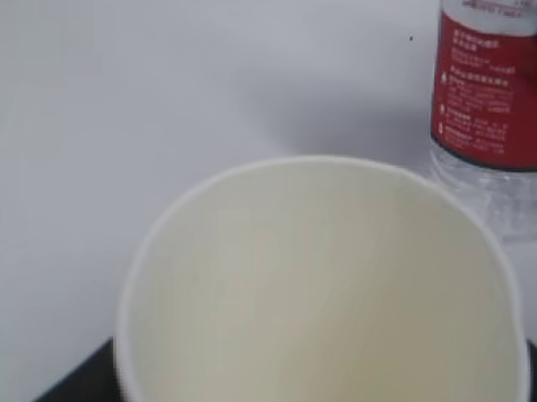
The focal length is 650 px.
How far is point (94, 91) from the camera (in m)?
0.316
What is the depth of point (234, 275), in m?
0.129
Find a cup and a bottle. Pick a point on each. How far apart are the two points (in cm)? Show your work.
Cup: pixel (320, 348), depth ≈ 14.8 cm
Bottle: pixel (519, 145), depth ≈ 20.0 cm
Offset across the image ≈ 8.0 cm
Depth offset = 20.0 − 14.8 = 5.2 cm
Straight-line distance = √(offset across the image² + depth offset²) = √(8.0² + 5.2²) = 9.5 cm
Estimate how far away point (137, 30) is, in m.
0.365
